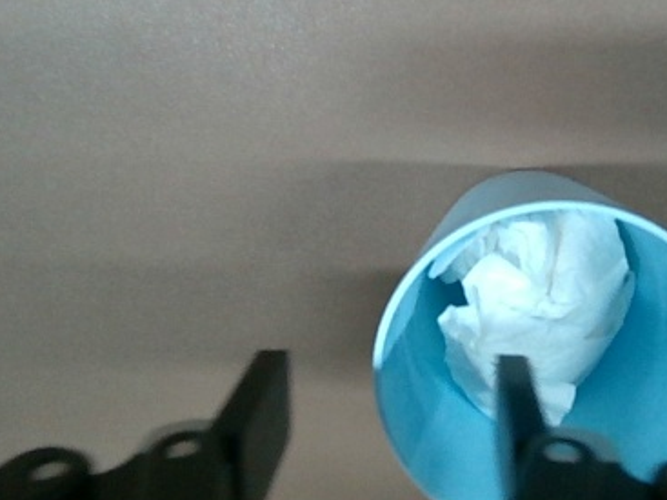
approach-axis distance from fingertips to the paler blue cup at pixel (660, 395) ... 1cm
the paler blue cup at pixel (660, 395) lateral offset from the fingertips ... right: 7cm
